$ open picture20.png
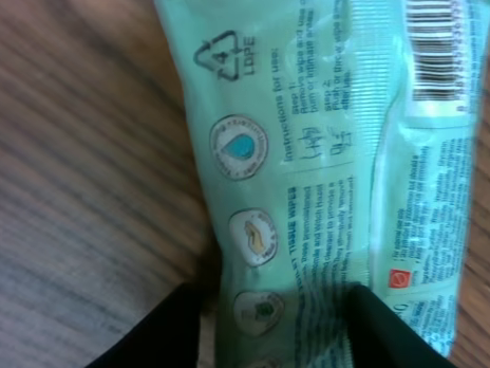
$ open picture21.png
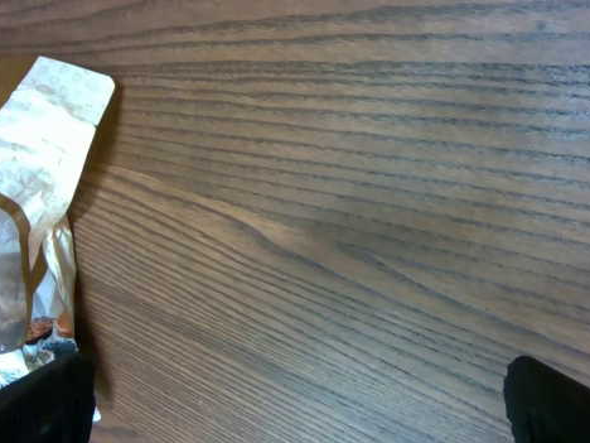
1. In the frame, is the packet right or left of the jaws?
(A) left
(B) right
(A)
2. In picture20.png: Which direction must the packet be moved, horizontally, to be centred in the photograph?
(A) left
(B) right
(A)
